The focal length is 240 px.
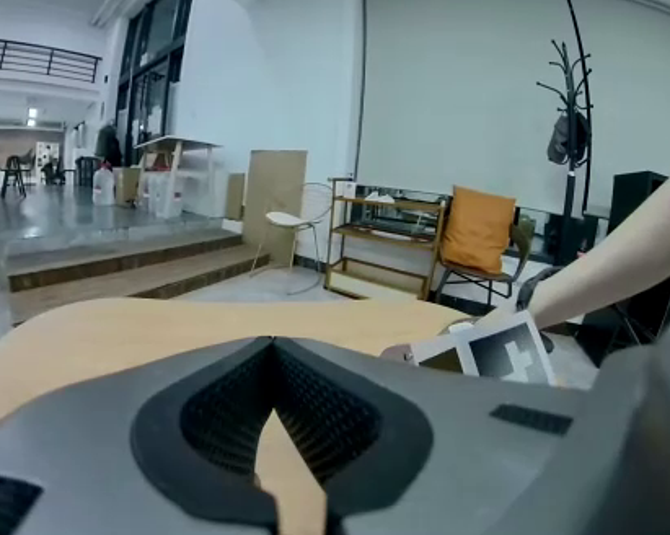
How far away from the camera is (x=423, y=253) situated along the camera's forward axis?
5.882 ft

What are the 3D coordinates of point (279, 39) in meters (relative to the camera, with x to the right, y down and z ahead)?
(-0.396, -2.070, 1.628)

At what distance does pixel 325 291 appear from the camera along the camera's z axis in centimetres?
176.7

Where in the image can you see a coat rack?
[568, 113]

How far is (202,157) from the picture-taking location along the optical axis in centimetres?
227.3

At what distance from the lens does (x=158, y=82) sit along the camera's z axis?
8.994 ft

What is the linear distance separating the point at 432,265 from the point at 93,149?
21.034 ft

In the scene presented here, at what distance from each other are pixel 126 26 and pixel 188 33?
2.90m

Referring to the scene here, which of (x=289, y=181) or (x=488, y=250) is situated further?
(x=289, y=181)

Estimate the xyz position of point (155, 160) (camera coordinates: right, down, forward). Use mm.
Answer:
(-2116, -1237, 2233)

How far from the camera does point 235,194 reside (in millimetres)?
2200

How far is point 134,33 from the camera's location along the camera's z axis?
243.4 centimetres

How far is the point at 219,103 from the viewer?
2.05 metres

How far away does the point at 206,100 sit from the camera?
2102 mm

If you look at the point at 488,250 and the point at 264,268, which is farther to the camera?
the point at 264,268

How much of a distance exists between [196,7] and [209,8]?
0.36m

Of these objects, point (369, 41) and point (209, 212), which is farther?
point (209, 212)

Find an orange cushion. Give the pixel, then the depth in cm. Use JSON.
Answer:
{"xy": [478, 234], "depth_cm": 141.2}

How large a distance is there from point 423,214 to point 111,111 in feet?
19.31
